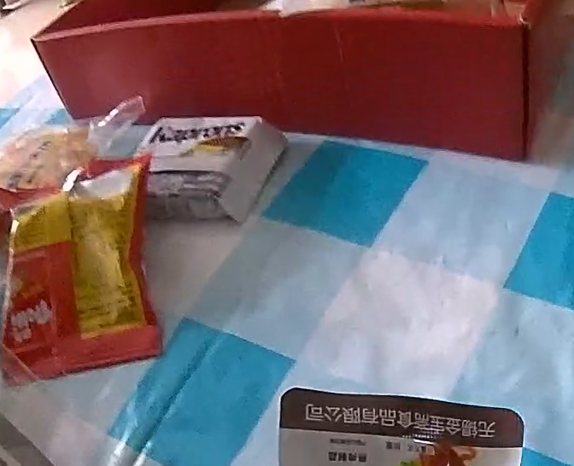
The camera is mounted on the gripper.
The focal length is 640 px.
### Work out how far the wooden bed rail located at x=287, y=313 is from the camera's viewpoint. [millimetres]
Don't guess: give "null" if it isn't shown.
null

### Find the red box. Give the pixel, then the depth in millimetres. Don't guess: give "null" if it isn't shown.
x=313, y=53, 274 millimeters

